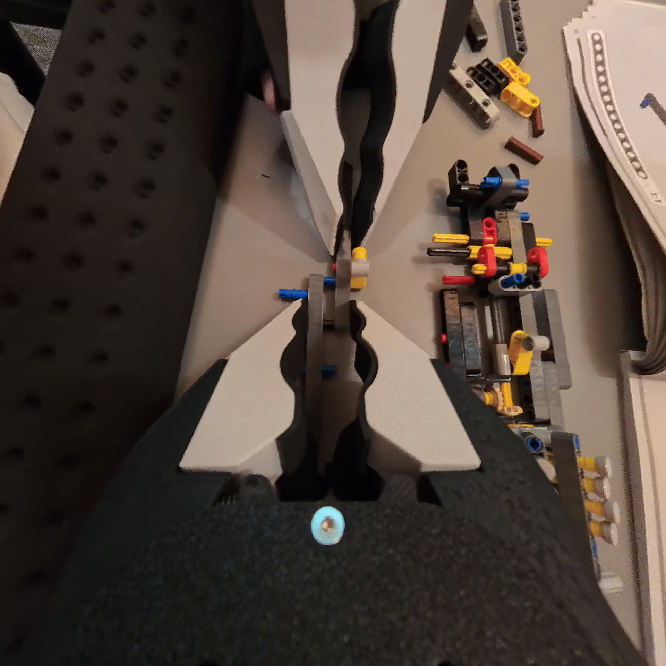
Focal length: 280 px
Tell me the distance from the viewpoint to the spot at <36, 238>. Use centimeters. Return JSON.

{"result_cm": 13.3}

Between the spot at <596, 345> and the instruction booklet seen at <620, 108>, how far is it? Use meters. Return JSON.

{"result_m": 0.158}

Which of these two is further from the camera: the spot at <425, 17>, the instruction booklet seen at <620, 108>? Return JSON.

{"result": "instruction booklet seen at <620, 108>"}

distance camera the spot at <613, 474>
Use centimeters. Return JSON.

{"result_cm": 14.6}

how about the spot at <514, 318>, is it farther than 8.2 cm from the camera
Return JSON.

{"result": true}

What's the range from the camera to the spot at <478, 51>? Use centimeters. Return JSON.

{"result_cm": 18.8}

